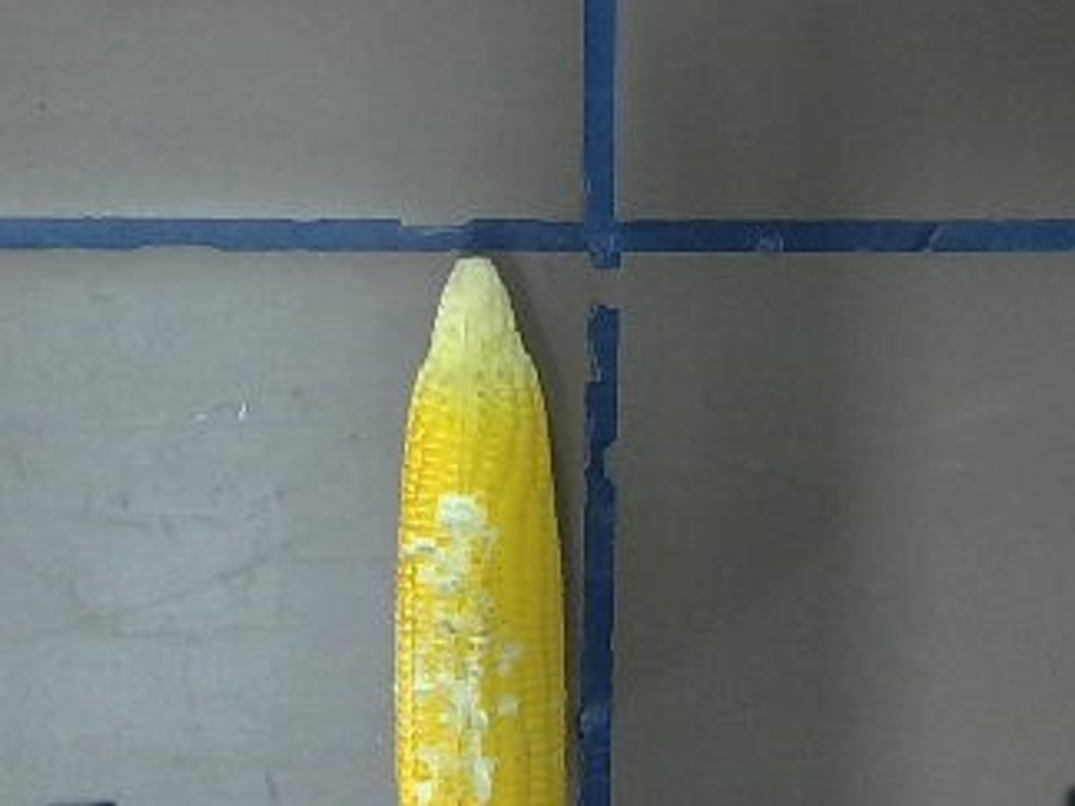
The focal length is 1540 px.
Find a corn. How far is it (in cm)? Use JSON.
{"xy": [476, 608], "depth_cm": 44.8}
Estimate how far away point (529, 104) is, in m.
0.48
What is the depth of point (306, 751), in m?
0.50
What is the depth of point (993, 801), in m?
0.50
